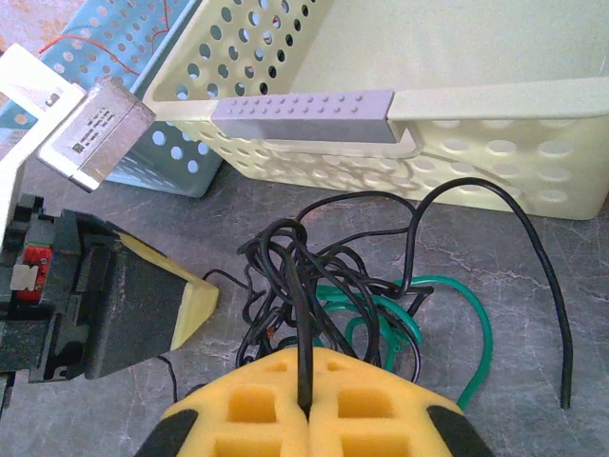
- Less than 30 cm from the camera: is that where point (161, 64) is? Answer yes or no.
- Yes.
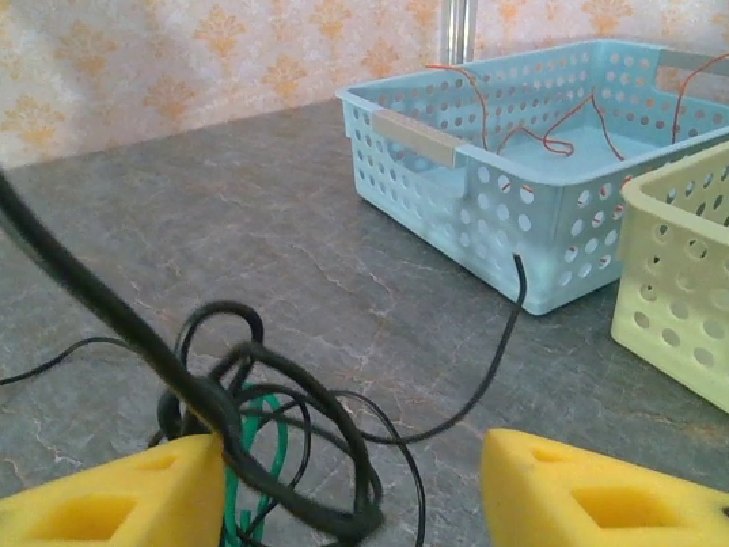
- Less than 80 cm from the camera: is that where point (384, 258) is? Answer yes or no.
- Yes.
